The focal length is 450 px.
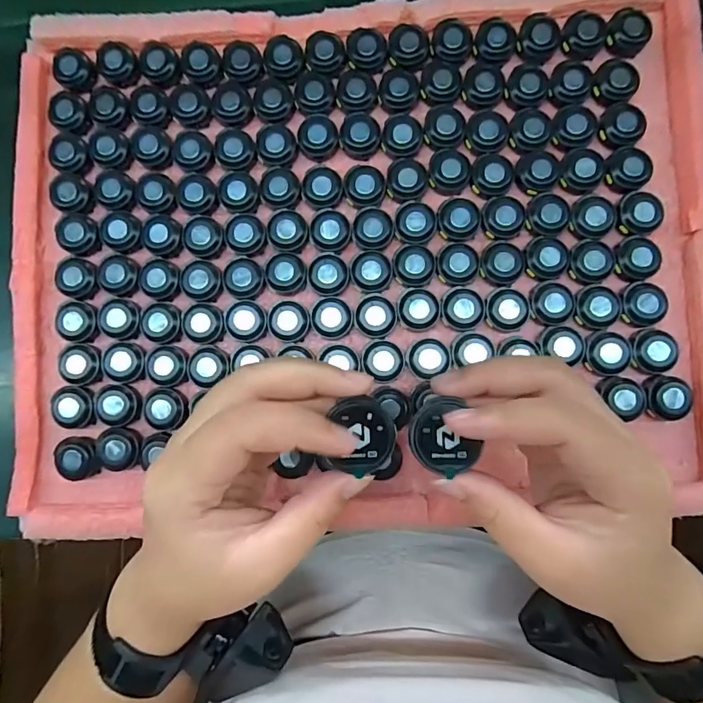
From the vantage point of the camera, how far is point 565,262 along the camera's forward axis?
0.998ft

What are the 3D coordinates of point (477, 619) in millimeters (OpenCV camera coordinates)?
(86, 183, 299)

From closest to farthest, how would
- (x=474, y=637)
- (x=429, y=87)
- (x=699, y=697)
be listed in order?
(x=699, y=697), (x=474, y=637), (x=429, y=87)

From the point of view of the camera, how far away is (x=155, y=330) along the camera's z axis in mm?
319

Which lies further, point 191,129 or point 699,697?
point 191,129

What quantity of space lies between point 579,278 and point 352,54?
229 mm

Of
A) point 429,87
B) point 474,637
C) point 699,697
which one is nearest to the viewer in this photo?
point 699,697

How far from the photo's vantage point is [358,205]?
1.054ft

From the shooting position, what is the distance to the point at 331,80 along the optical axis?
0.329m

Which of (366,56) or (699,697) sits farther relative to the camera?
(366,56)

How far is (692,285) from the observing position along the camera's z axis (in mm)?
301

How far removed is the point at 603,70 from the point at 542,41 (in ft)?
0.157

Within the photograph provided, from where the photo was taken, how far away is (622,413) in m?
0.290

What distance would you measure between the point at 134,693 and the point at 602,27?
49.4cm

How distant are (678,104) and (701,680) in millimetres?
357

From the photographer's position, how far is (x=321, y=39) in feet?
1.079

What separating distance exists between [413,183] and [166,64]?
0.204 meters

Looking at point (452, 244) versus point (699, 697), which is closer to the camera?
point (699, 697)

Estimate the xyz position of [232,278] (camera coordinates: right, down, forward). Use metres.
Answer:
(-0.084, -0.051, 0.316)

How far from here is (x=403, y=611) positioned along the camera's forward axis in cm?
29.9

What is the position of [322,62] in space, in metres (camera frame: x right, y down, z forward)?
(-0.021, -0.211, 0.330)

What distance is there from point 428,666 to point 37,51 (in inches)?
19.79

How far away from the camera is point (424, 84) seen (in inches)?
12.82
